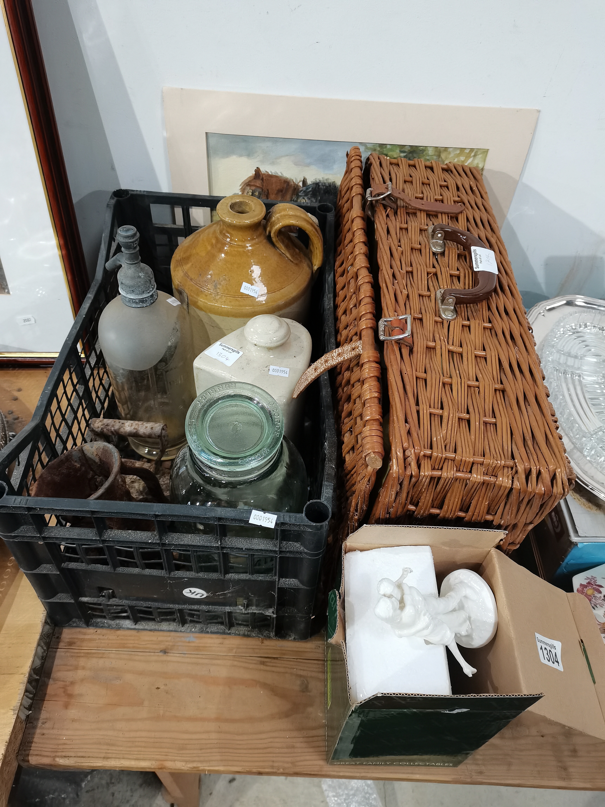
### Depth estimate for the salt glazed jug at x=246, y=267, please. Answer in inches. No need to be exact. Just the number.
39

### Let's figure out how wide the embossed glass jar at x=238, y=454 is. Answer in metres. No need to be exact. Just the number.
0.17

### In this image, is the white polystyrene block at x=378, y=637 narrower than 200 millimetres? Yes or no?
Yes.

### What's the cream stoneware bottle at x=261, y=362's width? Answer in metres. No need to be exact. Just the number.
0.13

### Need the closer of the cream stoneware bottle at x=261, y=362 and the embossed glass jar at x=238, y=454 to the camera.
embossed glass jar

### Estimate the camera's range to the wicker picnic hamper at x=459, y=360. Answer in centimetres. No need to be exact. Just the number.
85

